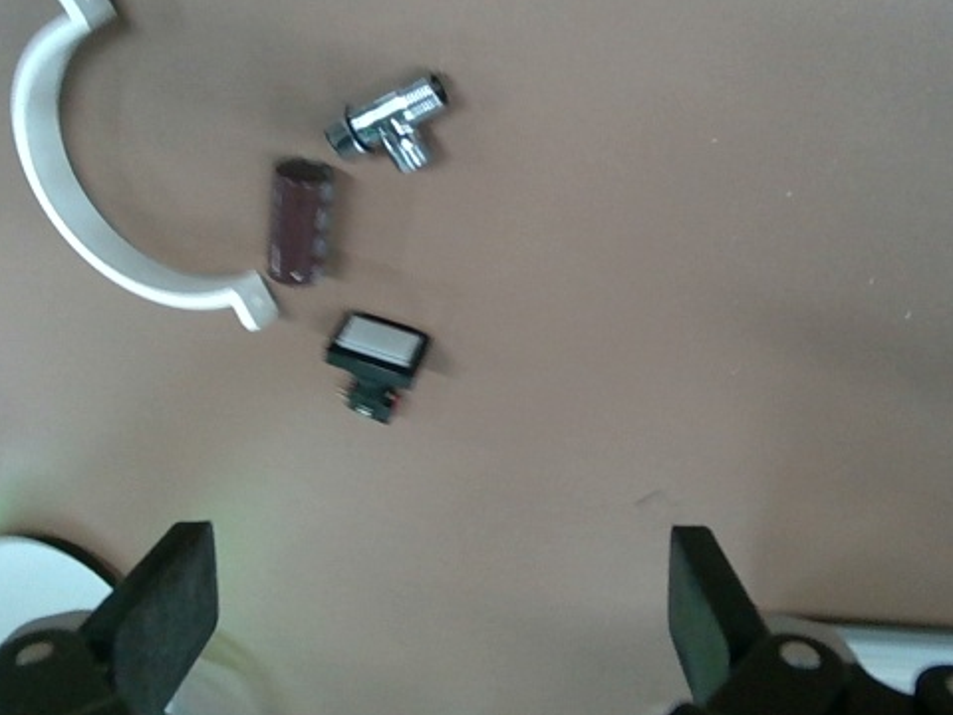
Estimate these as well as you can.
Input: Suppose the black switch near (378, 358) leans over sideways onto the white curved clamp near (62, 195). Which side of the black switch near (378, 358) should be propped, left or right, camera's view?
A. left B. right
Output: A
Input: If the white curved clamp near (62, 195) and the black switch near (378, 358) got mixed up and traded places, where would the white curved clamp near (62, 195) sit relative to the black switch near (378, 358) afterward, left or right?
A. right B. left
Output: A
